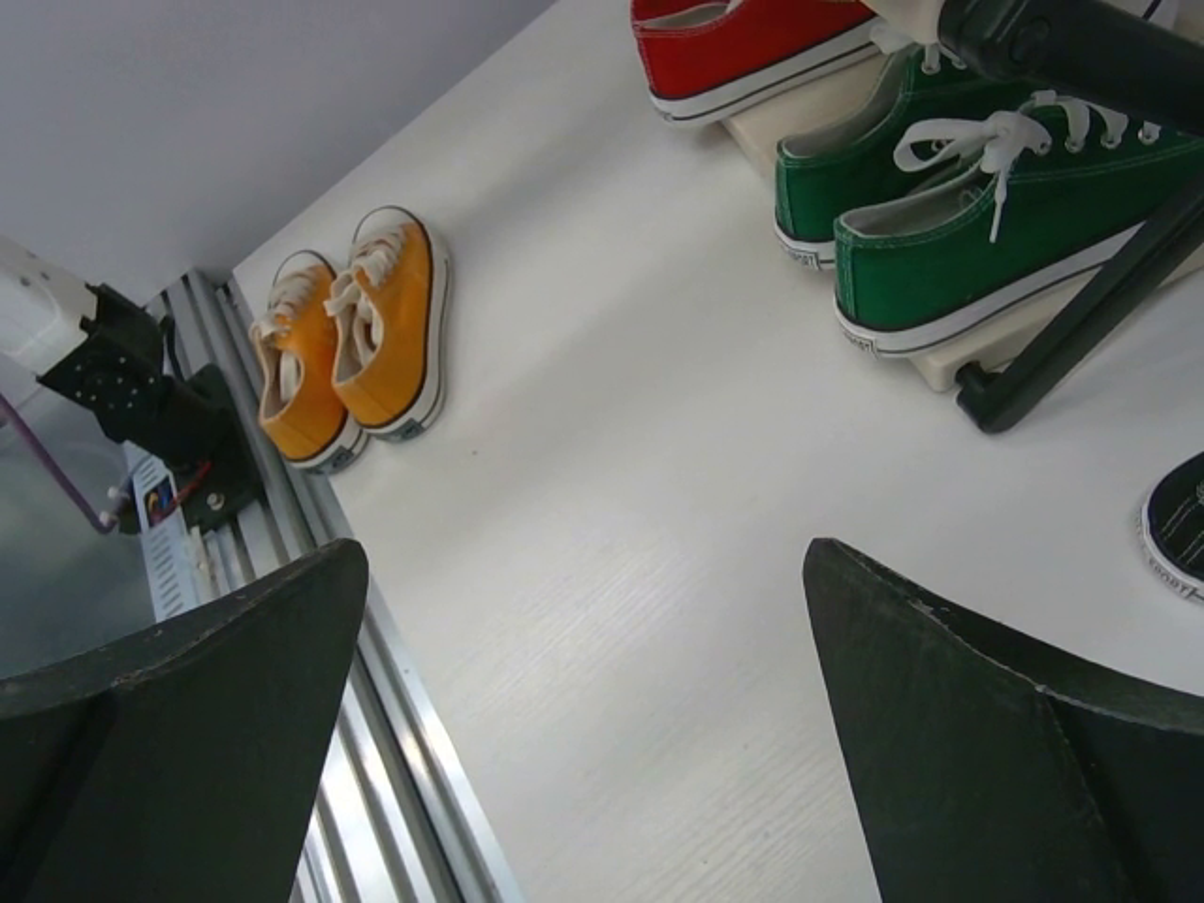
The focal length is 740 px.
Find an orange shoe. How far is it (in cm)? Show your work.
Location: (386, 305)
Edge pixels: (335, 320), (442, 326)
Size in pixels = √((442 - 335)² + (326 - 320)²) = 107 px
Actual size ≈ 8.0 cm
Distance = focal length × actual size / size in pixels = 740 × 8.0 / 107 = 55.3 cm
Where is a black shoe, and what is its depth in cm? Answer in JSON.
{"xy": [1172, 512], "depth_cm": 29.9}
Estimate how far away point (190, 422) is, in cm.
59.8
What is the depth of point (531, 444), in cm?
50.0
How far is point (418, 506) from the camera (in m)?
0.51
